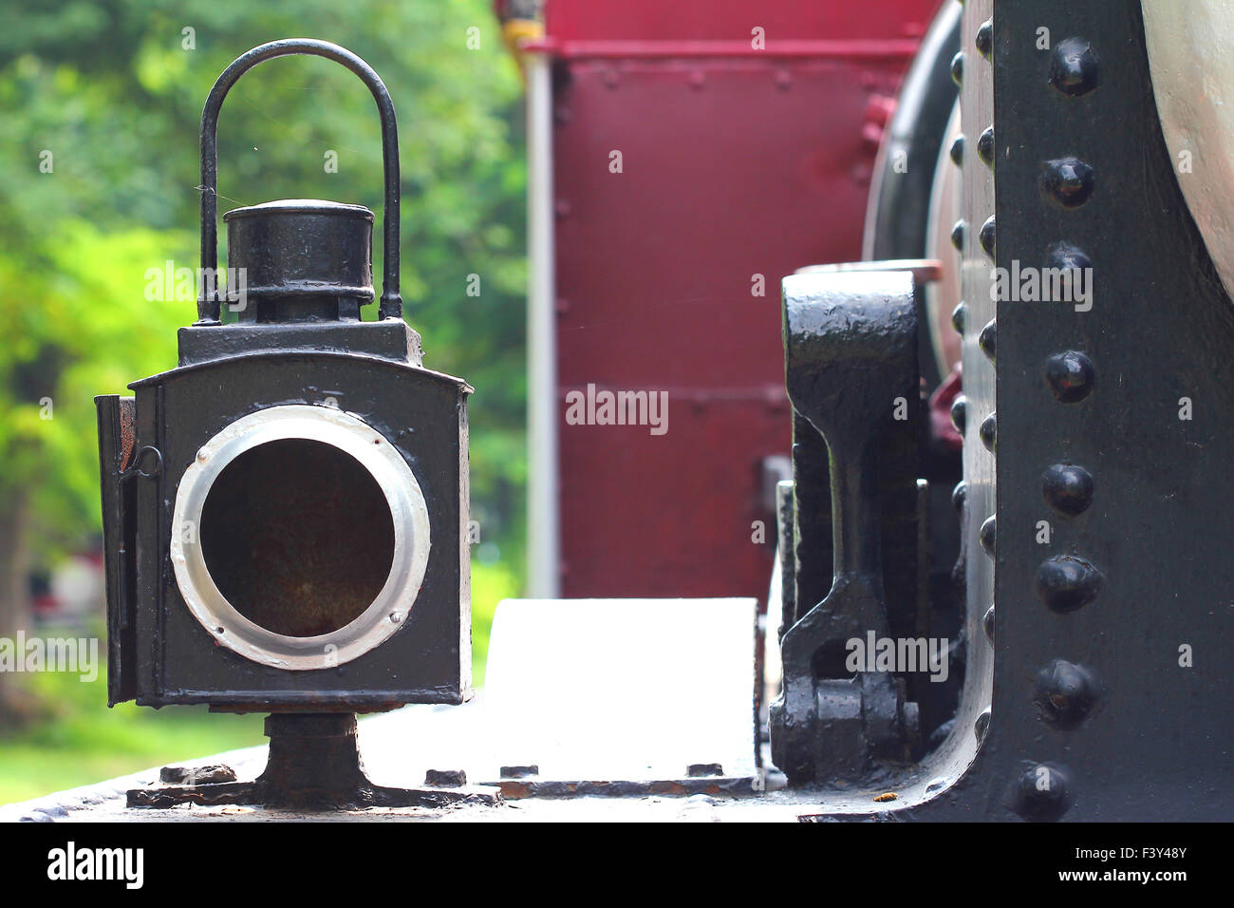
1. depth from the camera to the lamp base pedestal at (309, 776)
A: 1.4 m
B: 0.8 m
A
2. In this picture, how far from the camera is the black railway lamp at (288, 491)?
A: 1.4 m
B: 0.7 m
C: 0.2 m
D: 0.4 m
A
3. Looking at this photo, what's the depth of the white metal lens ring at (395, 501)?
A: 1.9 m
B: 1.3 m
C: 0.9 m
B
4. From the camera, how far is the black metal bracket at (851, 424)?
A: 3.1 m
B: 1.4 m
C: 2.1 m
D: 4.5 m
B
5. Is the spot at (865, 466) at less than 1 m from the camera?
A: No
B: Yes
A
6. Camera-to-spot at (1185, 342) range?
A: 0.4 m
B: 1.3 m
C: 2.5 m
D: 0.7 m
B
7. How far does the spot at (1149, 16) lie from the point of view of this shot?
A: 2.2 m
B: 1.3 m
B
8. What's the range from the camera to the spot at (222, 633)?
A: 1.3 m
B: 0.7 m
A
